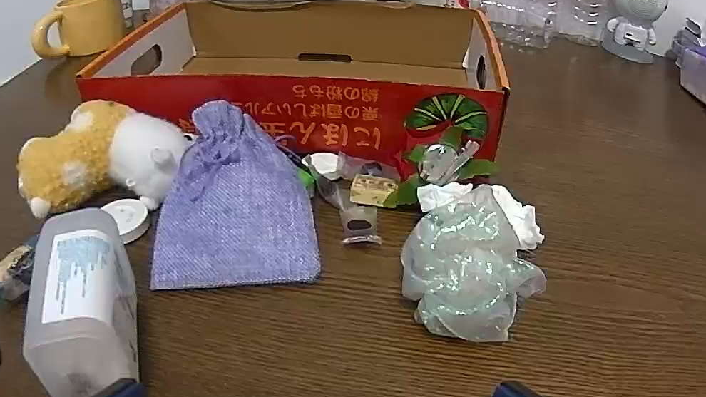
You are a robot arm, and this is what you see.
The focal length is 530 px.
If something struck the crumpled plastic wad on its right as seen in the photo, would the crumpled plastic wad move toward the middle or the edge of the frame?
the middle
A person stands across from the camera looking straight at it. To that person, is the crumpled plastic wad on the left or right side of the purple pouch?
left
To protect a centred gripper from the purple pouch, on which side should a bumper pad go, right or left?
left
